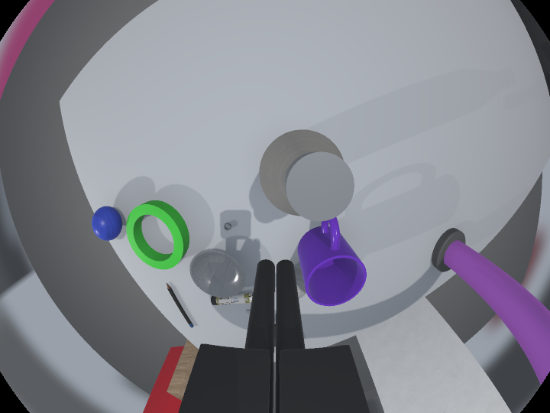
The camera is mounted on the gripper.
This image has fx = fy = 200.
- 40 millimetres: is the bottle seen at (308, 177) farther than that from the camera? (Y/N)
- Y.
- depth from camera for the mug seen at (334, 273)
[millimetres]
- About 267 millimetres from the camera.
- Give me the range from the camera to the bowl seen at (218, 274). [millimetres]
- About 292 millimetres.
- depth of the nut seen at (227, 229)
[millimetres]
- Close to 272 millimetres.
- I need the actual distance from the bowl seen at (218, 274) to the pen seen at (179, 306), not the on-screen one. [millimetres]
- My estimate is 122 millimetres.
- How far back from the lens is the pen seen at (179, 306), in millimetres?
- Depth: 312 millimetres.
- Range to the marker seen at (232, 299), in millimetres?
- The depth is 292 millimetres.
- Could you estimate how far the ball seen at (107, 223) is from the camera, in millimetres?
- It's 226 millimetres away.
